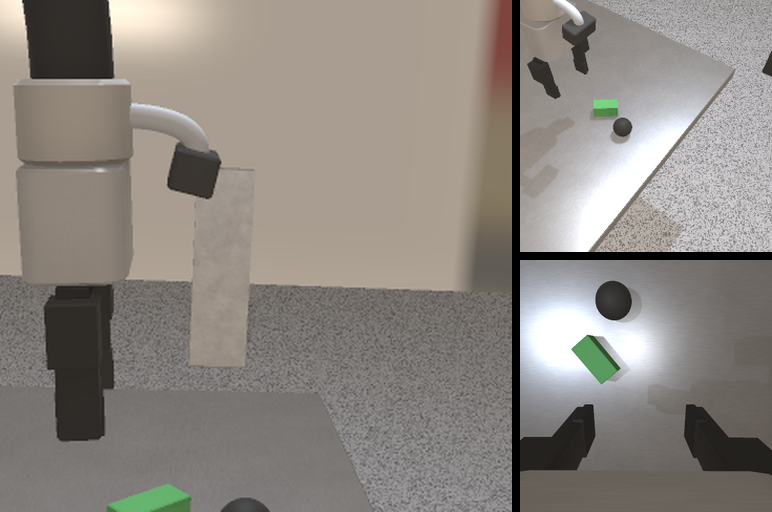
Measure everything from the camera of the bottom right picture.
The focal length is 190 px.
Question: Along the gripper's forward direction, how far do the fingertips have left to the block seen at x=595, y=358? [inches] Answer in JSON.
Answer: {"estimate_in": 3.4}

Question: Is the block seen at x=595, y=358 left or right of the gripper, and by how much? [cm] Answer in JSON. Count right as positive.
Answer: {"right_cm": -4.9}

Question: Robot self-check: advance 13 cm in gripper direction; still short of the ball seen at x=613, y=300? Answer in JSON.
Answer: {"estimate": false}

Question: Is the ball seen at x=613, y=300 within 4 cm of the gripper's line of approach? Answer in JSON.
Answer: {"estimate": false}

